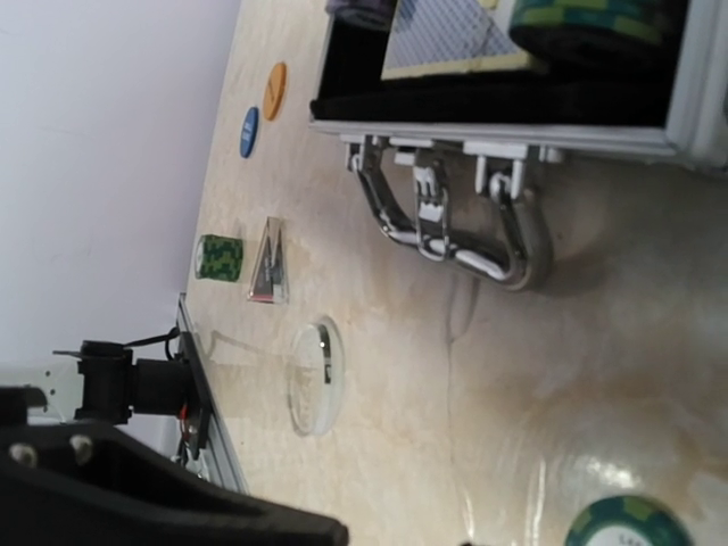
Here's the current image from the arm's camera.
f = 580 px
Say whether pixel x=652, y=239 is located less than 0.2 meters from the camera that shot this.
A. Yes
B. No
A
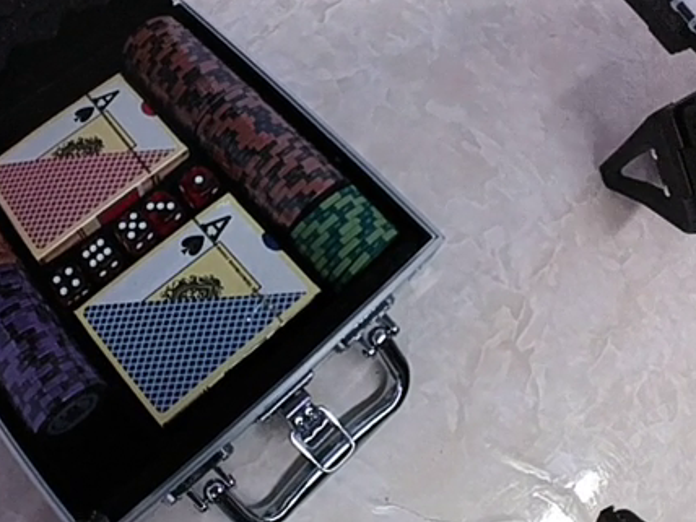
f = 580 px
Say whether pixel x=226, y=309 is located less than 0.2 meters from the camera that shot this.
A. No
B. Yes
A
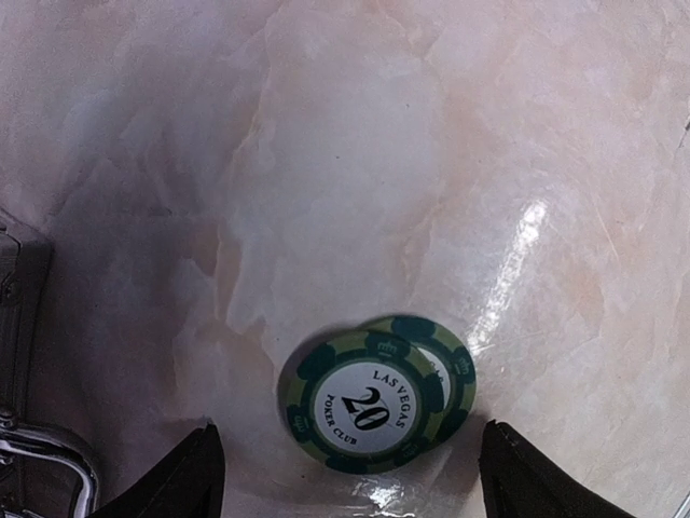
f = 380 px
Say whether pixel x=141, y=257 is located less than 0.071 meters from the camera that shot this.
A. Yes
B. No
B
